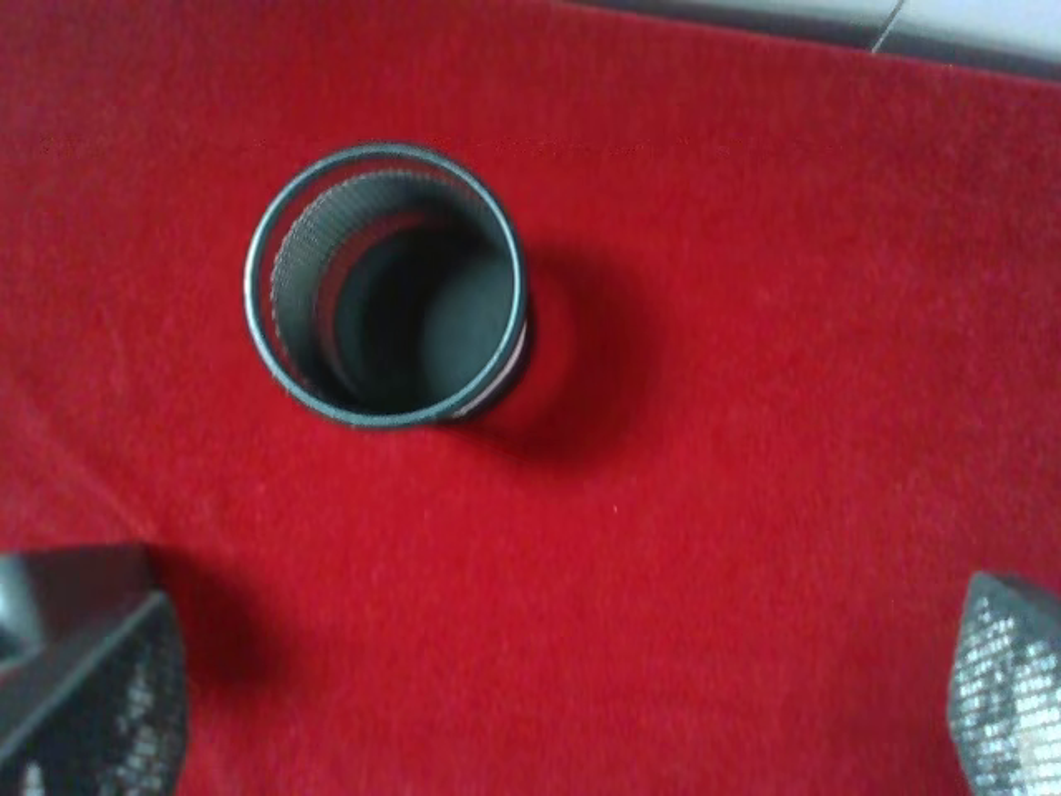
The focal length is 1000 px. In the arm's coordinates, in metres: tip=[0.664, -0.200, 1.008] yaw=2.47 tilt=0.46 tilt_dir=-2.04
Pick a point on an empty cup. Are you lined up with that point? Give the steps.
Empty cup: pixel (390, 282)
Going straight down, the gripper lands at: (605, 525)
Error right in the picture ~ -0.086 m
Error up in the picture ~ 0.098 m
Picture right, in the arm's axes = (cos(yaw), sin(yaw)) = (cos(2.47), sin(2.47)) = (-0.783, 0.622)
Picture up, in the arm's axes = (-sin(yaw), cos(yaw)) = (-0.622, -0.783)
Move = error right * picture right + error up * picture up = -0.086 * (-0.783, 0.622) + 0.098 * (-0.622, -0.783) = (0.006, -0.130) m
Goal = tip + move = (0.664, -0.200) + (0.006, -0.130) = (0.670, -0.330) m
Length of the move = sqrt(0.006**2 + (-0.130)**2) = 0.130 m
Lined up (within 0.02 m)? 0.130 >= 0.02, so no
